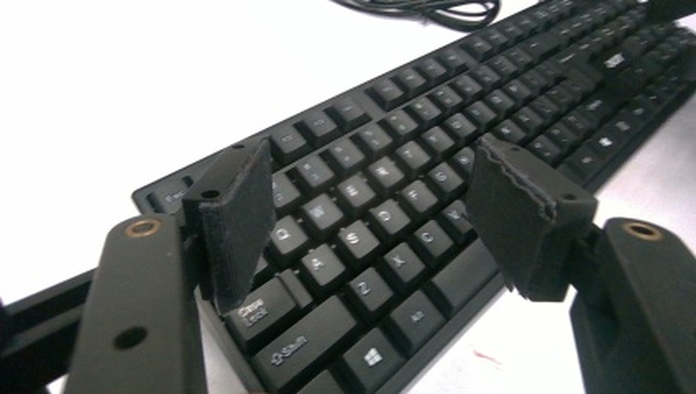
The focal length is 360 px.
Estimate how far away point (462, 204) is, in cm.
17.0
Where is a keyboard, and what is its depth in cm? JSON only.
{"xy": [378, 279], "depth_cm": 14.4}
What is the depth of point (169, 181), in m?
0.152
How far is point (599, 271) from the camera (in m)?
0.070
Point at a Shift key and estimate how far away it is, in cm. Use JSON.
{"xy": [288, 361], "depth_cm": 12.4}
